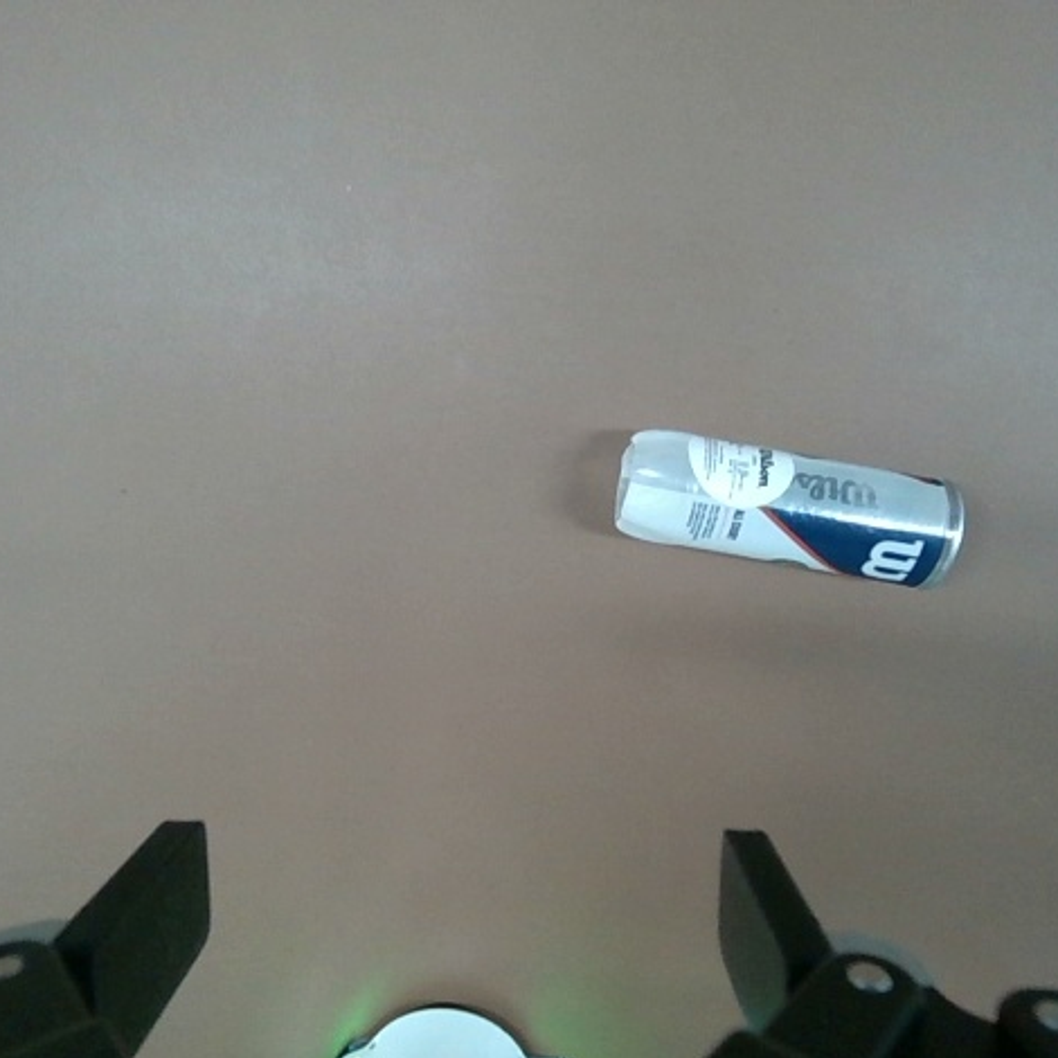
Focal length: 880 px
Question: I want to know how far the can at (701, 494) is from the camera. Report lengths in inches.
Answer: Around 21.9 inches.

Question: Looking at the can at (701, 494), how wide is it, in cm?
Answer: Around 7.0 centimeters.

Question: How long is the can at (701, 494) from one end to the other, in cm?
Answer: Around 22.2 centimeters.

